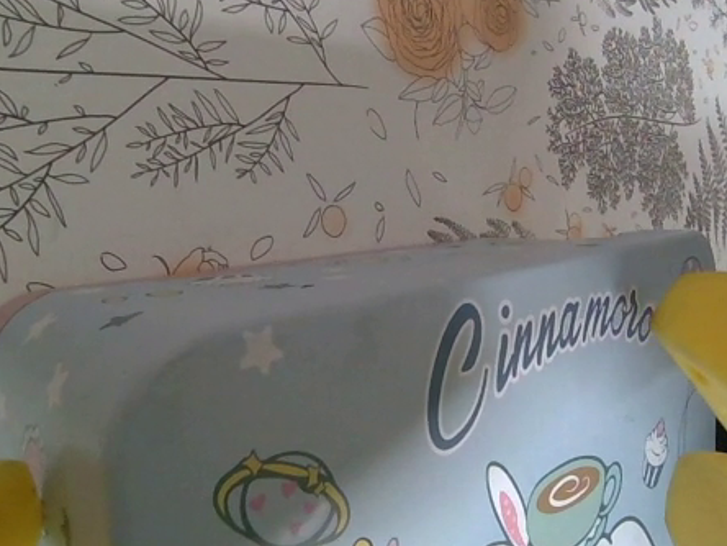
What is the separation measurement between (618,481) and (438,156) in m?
0.113

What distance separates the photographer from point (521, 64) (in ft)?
0.798

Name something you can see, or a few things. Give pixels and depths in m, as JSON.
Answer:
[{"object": "tin lid", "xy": [354, 399], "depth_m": 0.089}]

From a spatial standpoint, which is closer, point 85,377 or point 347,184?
point 85,377

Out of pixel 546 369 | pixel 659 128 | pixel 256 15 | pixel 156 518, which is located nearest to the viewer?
pixel 156 518

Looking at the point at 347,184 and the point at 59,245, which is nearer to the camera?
the point at 59,245

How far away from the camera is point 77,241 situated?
0.442 feet

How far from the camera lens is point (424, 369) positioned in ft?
0.322

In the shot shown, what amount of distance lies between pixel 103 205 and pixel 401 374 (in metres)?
0.082

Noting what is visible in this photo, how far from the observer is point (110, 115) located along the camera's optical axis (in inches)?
5.43

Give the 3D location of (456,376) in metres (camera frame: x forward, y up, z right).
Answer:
(0.104, -0.017, 0.015)

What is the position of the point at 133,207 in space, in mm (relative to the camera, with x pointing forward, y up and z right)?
(143, 15, -52)

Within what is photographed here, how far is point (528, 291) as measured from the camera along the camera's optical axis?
116 mm

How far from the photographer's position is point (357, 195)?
7.45 inches

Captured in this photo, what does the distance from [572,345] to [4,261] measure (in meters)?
0.115

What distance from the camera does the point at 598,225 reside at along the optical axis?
290mm

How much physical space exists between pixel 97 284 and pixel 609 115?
0.243m

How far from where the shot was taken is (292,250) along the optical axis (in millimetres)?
174
